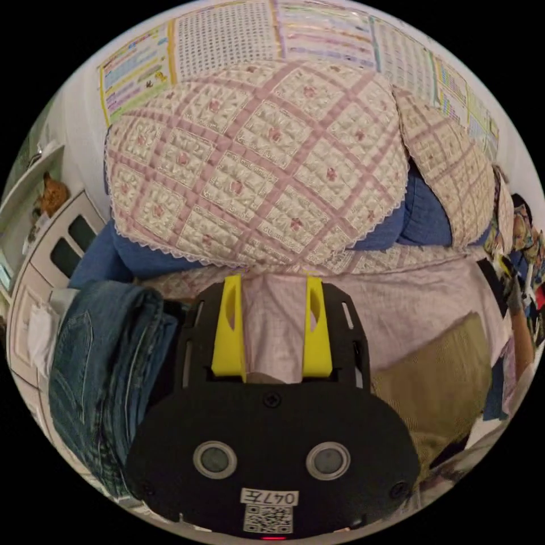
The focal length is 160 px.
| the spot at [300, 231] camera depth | 468 mm. |
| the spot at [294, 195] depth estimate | 407 mm. |
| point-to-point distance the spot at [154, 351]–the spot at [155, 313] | 67 mm. |
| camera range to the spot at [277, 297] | 482 mm. |
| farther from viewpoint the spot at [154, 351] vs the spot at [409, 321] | The spot at [409, 321]. |
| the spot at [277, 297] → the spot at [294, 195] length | 301 mm. |
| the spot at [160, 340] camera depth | 231 mm. |
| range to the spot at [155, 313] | 219 mm. |
